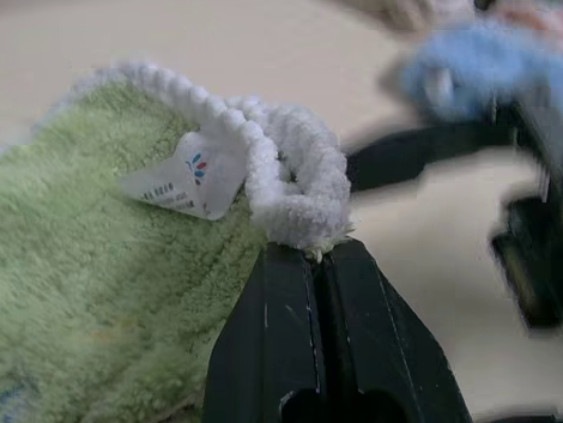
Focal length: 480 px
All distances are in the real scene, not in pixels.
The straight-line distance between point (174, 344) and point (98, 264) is thirty-three millimetres.
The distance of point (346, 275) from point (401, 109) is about three hundred twelve millimetres.
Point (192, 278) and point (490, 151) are one hundred eight millimetres apart.
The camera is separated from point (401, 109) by three hundred sixty-three millimetres.
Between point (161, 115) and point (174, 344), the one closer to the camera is point (174, 344).
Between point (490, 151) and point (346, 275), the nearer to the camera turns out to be point (346, 275).
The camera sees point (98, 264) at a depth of one hundred nineteen millimetres.
